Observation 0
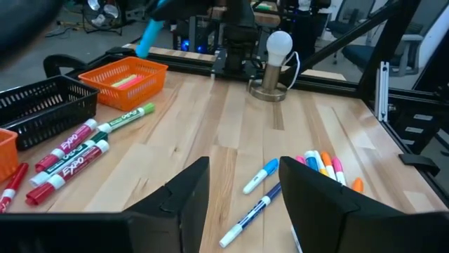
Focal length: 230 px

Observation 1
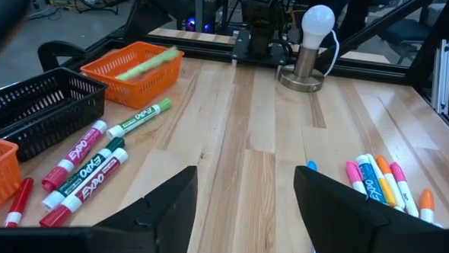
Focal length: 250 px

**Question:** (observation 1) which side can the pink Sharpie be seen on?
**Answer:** left

